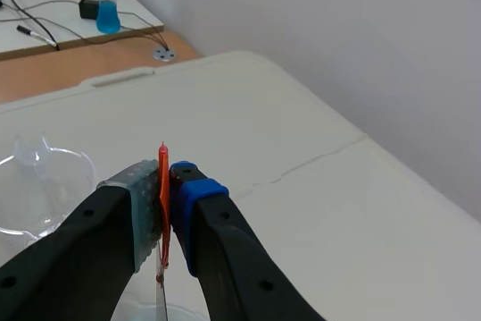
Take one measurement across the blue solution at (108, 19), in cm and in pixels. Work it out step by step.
Physical size: about 8.6 cm
Edges: (108, 0), (108, 32)
Apparent size = 32 - 0 = 32 px
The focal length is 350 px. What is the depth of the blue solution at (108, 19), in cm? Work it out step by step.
Distance = focal length * physical size / apparent size = 350 * 8.6 / 32 = 94.1 cm
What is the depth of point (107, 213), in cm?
8.8
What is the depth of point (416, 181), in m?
0.485
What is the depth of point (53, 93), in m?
0.483
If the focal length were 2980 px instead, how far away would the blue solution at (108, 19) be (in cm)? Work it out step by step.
Distance = focal length * physical size / apparent size = 2980 * 8.6 / 32 = 800.9 cm
